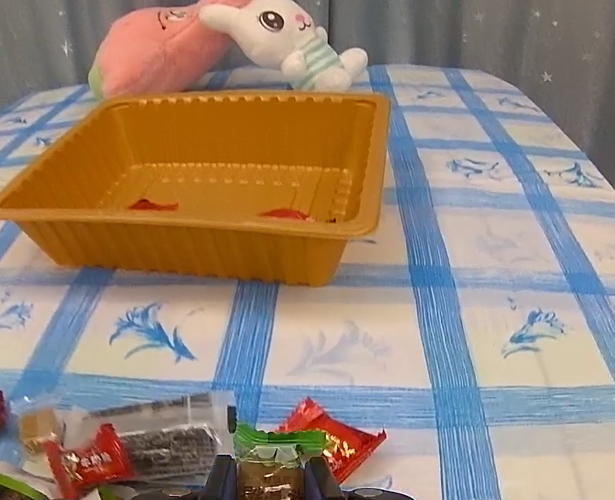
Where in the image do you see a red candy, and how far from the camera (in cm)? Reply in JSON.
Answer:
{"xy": [88, 461], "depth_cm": 19.6}

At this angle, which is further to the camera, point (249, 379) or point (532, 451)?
point (249, 379)

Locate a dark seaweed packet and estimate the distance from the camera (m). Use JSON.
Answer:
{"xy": [169, 441], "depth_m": 0.217}

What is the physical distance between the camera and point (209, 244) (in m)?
0.324

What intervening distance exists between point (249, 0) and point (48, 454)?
0.556 metres

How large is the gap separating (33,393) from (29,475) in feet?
0.229

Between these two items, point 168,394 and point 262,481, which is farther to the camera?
point 168,394

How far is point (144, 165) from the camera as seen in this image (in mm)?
495

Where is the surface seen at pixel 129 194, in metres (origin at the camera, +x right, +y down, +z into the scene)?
(-0.157, -0.053, 0.451)

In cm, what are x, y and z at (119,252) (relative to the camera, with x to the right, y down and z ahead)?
(-12.8, -0.1, 34.5)

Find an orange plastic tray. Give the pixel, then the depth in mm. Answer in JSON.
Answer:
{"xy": [59, 232], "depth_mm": 336}

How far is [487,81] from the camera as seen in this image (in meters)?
0.751

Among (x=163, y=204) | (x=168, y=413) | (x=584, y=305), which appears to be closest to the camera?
(x=168, y=413)

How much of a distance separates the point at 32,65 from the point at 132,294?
742 mm

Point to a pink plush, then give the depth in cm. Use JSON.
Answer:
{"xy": [158, 44], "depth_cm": 58.9}

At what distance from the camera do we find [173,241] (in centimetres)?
32.6

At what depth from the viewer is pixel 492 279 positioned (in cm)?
34.7

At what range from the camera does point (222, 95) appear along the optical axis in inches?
18.25

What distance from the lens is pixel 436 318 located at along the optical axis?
1.034 ft

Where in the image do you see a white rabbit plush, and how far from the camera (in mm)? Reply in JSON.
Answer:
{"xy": [291, 36], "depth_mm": 573}

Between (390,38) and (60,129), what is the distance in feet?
1.690

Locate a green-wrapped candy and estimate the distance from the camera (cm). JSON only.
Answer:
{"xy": [271, 482], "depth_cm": 11.9}

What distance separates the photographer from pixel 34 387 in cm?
27.1
